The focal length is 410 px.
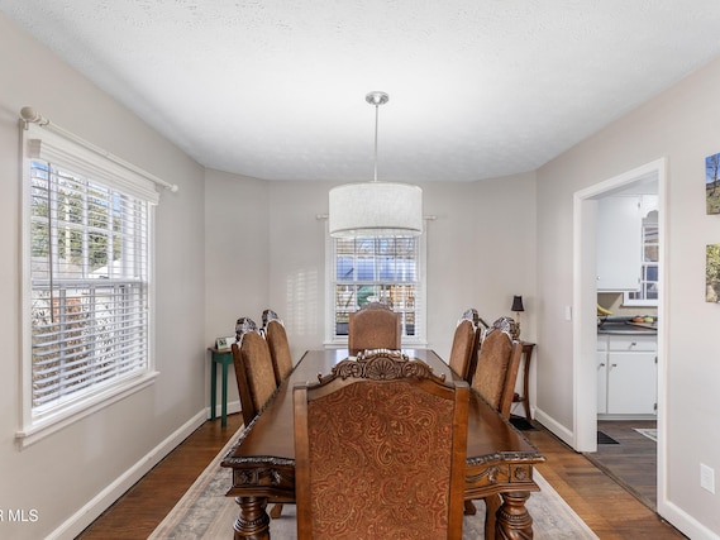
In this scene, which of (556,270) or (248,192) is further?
(248,192)

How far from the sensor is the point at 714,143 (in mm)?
2008

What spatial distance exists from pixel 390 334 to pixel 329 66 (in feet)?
7.81

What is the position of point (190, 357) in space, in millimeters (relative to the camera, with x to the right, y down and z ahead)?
(-1583, 818, 3896)

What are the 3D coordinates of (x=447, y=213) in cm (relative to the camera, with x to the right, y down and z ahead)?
(102, -66, 472)

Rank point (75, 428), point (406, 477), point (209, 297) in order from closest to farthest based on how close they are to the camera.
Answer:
point (406, 477)
point (75, 428)
point (209, 297)

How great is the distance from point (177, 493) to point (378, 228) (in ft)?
7.11

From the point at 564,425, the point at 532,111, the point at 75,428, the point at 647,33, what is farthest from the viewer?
the point at 564,425

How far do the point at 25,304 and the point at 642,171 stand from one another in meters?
3.51

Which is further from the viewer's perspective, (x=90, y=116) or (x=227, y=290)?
(x=227, y=290)

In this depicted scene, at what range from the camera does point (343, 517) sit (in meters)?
1.25

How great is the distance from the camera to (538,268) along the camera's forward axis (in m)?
4.22

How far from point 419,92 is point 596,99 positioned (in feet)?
3.70

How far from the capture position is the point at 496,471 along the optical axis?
56.9 inches

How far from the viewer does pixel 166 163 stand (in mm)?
3443

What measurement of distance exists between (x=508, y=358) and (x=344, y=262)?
2992 mm

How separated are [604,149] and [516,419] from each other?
268cm

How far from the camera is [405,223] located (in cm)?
245

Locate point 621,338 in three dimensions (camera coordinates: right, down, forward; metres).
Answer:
(2.52, 0.66, 3.81)

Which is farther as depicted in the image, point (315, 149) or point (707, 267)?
point (315, 149)

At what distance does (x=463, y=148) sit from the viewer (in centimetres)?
351

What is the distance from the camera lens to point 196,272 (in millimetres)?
4076

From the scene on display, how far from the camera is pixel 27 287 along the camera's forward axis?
196 centimetres
